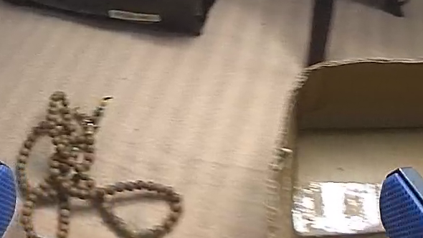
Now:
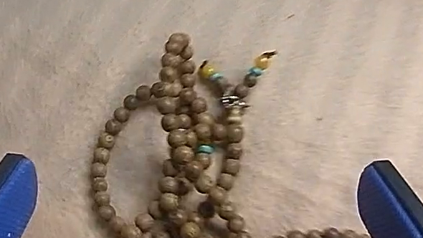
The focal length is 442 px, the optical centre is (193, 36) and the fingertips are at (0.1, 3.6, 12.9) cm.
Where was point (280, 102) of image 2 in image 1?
[115, 123]
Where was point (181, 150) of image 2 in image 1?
[62, 152]
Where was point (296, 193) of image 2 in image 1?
[123, 168]
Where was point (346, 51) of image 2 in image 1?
[154, 93]
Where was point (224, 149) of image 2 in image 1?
[85, 149]
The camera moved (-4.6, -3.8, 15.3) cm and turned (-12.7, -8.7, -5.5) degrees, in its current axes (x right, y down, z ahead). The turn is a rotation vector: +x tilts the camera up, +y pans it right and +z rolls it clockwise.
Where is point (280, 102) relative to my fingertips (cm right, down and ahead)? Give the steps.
Same point in image 1: (115, 123)
Lens distortion: small
Without the rotation = (115, 123) rotated by (12.7, 8.7, 5.5) degrees = (181, 19)
Shift in x = 181 - 280 = -99 px
Pixels from centre = 181 - 193 = -12 px
Depth = (focal length · move right - pixels from centre · move ahead) / shift = (442 · (-4.6) - (-12) · 15.3) / (-99) = (-2033.2 - (-183.6)) / (-99) = -1849.6 / (-99) = 18.7 cm
Right of the camera = (x - centre x) · depth / focal length = (280 - 193) · 18.7 / 442 = 3.7 cm
Down from the camera = (y - centre y) · depth / focal length = (102 - 36) · 18.7 / 442 = 2.8 cm
From the fingertips = (right, down, depth) - fingertips = (3.7, 2.8, 18.7) - (0.1, 3.6, 12.9) = (3.6, -0.8, 5.8) cm
If I closed now, would that point be between the fingertips? no
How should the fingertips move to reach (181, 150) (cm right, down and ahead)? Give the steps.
Same point in image 1: (62, 152)
Lens distortion: significant, but it mostly cancels in the depth
Without the rotation = (62, 152) rotated by (12.7, 8.7, 5.5) degrees = (130, 40)
Shift in y = 40 - 150 = -110 px
Pixels from centre = 40 - 36 = 4 px
Depth = (focal length · move down - pixels from centre · move ahead) / shift = (442 · (-3.8) - 4 · 15.3) / (-110) = (-1679.6 - 61.2) / (-110) = -1740.8 / (-110) = 15.8 cm
Right of the camera = (x - centre x) · depth / focal length = (181 - 193) · 15.8 / 442 = -0.4 cm
Down from the camera = (y - centre y) · depth / focal length = (150 - 36) · 15.8 / 442 = 4.1 cm
From the fingertips = (right, down, depth) - fingertips = (-0.4, 4.1, 15.8) - (0.1, 3.6, 12.9) = (-0.5, 0.5, 2.9) cm
If I closed now, would that point be between the fingertips? no
